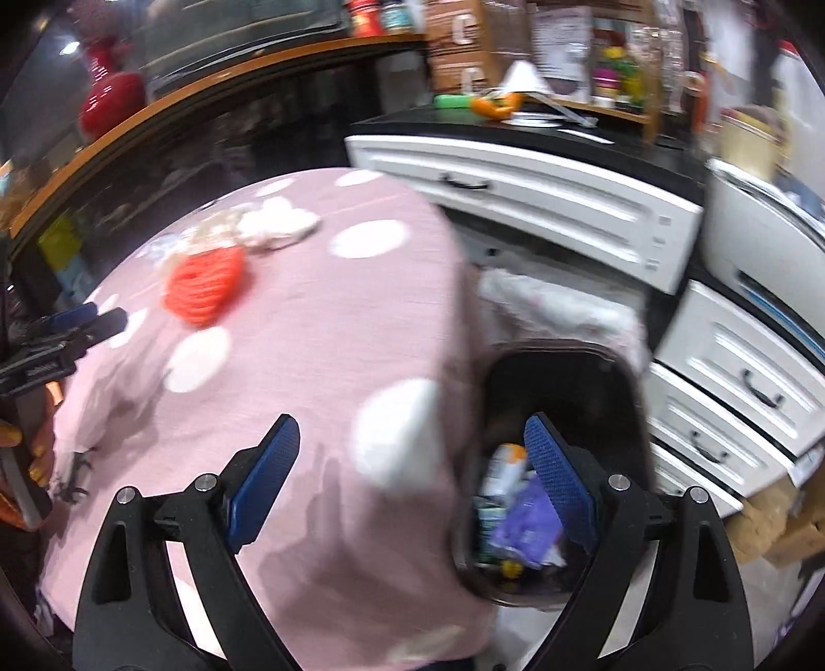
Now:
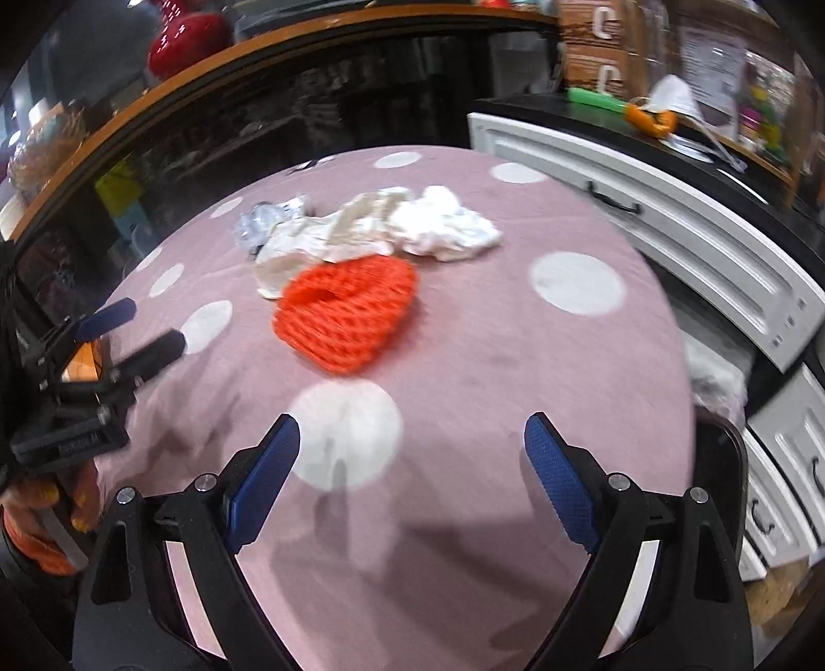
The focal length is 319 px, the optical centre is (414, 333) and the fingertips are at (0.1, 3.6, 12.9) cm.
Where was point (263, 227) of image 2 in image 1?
[167, 250]
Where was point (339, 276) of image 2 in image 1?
[197, 263]
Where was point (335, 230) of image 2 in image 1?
[196, 236]
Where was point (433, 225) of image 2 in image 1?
[267, 225]
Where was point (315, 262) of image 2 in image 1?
[183, 257]
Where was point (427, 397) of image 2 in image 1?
[245, 326]
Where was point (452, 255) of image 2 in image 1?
[282, 242]
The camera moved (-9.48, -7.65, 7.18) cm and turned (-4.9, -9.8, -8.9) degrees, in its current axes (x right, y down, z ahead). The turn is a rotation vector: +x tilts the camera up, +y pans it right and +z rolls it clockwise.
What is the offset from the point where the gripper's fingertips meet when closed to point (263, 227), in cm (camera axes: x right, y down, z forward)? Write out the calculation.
In image 1: (167, 250)
Lens distortion: too large to triangulate
Estimated depth ≈ 27.3 cm
Right of the camera ≈ -14.7 cm
Down from the camera ≈ -10.4 cm
Offset = (right, down, depth) − fingertips = (-14.7, -10.4, 27.3) − (0.1, 3.6, 12.9) = (-14.8, -14.0, 14.4) cm
If I closed now, would that point be between the fingertips? no
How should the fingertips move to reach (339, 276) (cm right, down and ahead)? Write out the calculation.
In image 1: (197, 263)
Lens distortion: too large to triangulate
Estimated depth ≈ 17.9 cm
Right of the camera = (x − centre x) × depth / focal length = (339 − 414) × 17.9 / 319 = -4.2 cm
Down from the camera = (y − centre y) × depth / focal length = (276 − 333) × 17.9 / 319 = -3.2 cm
Offset = (right, down, depth) − fingertips = (-4.2, -3.2, 17.9) − (0.1, 3.6, 12.9) = (-4.3, -6.8, 5.0) cm
If I closed now, would that point be between the fingertips? no
